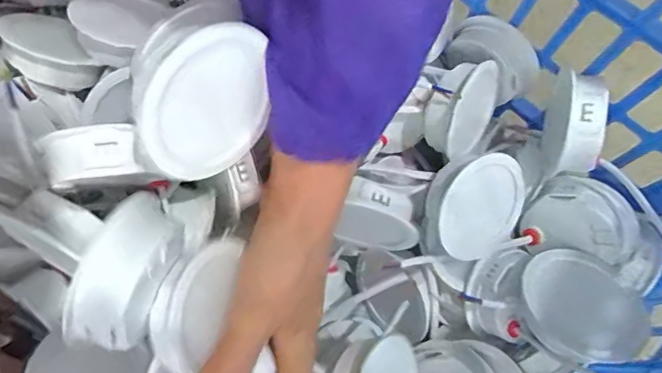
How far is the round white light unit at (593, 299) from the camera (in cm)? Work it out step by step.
Endpoints: (522, 314), (649, 314)
Real size ≈ 7.8 cm
Size in pixels = 649 − 522 = 127 px
Focal length ≈ 490 px
Depth = focal length × real size ÷ size in pixels = 490 × 7.8 ÷ 127 = 30.1 cm
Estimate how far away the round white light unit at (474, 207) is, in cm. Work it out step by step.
Endpoints: (474, 159), (474, 260)
Real size ≈ 6.7 cm
Size in pixels = 260 − 159 = 101 px
Depth = focal length × real size ÷ size in pixels = 490 × 6.7 ÷ 101 = 32.5 cm
